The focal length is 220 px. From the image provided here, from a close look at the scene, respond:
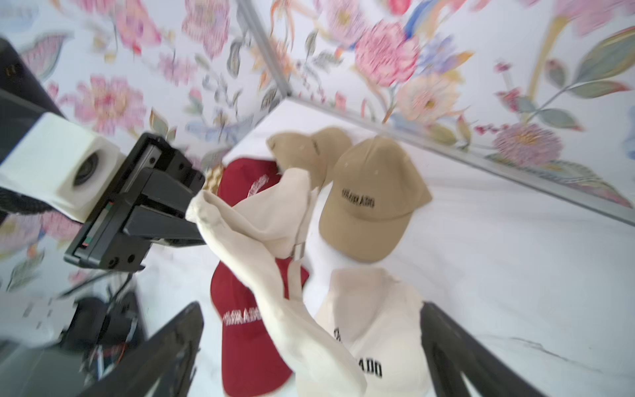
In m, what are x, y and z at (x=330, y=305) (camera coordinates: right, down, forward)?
(0.035, 0.187, 0.388)

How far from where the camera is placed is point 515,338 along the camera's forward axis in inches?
11.65

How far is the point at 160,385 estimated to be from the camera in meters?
0.078

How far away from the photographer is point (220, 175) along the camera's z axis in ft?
2.183

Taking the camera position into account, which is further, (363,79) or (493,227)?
(363,79)

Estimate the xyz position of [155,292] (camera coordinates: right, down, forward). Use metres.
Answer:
(-0.386, 0.239, 0.555)

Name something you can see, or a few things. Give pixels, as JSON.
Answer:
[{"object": "pinched fabric", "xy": [261, 233]}]

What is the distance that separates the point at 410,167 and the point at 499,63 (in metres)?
0.193

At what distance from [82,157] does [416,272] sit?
0.422 metres

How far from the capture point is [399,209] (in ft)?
1.376

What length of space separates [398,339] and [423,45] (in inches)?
17.46

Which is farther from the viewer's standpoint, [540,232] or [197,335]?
[540,232]

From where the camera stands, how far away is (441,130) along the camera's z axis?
1.615ft

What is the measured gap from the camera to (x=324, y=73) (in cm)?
64.8

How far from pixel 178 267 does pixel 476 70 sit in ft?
2.463

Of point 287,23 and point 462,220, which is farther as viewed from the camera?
point 287,23

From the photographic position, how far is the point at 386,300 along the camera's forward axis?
0.277m

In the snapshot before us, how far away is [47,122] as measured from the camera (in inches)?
4.08
